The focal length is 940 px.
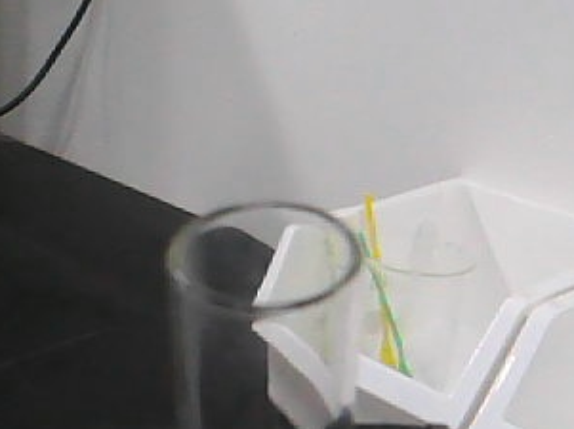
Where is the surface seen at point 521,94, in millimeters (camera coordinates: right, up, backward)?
(166, 85, -676)

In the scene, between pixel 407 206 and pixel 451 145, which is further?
pixel 451 145

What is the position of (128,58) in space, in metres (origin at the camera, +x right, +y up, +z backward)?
(-0.159, 0.158, -0.953)

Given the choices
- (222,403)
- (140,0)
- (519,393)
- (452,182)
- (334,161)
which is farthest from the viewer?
(140,0)

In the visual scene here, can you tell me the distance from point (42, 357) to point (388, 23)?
1.191 ft

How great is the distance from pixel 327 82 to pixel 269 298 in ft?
1.295

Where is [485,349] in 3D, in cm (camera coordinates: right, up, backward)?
(10.3, -7.1, -49.2)

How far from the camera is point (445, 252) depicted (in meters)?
0.680

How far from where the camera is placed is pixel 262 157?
2.791 ft

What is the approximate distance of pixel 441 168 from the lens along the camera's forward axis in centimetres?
72.7

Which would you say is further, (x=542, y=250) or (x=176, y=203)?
(x=176, y=203)

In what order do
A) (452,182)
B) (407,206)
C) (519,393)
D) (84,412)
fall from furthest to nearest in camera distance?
(452,182) → (407,206) → (84,412) → (519,393)

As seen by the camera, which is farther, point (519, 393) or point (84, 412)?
point (84, 412)

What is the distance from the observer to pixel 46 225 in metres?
0.863

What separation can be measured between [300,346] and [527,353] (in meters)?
0.408

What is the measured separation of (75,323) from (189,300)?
2.060ft

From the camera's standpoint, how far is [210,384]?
10.1 centimetres

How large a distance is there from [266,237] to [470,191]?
0.472 meters

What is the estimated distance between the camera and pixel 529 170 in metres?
0.679

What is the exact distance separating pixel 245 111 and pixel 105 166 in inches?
8.46

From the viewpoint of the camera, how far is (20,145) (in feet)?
3.558

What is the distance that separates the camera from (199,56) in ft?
2.908

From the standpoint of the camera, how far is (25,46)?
41.27 inches
